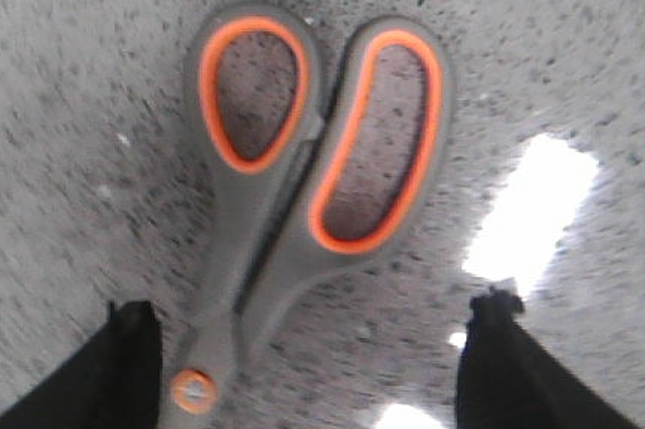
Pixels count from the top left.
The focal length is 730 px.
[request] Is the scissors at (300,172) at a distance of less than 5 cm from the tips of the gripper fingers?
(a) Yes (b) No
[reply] b
